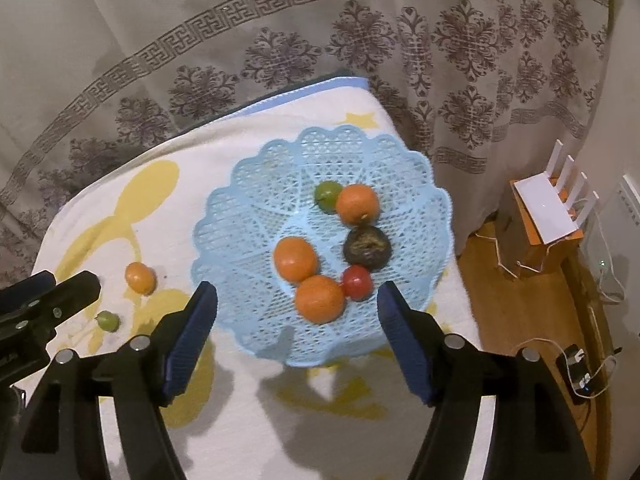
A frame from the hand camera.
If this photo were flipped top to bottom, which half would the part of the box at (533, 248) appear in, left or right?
right

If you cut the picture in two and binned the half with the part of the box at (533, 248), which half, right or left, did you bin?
right

